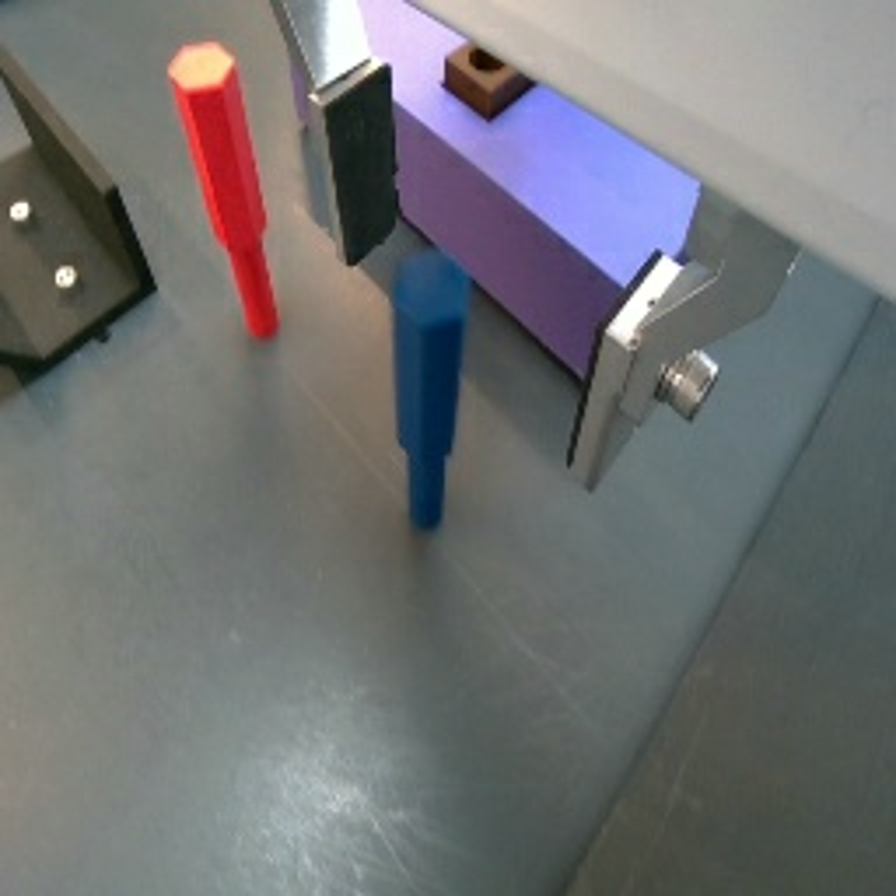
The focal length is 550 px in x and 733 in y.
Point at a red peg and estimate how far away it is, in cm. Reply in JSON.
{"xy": [204, 75], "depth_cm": 18.6}
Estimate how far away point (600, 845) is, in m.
0.174
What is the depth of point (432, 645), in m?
0.210
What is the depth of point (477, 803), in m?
0.188
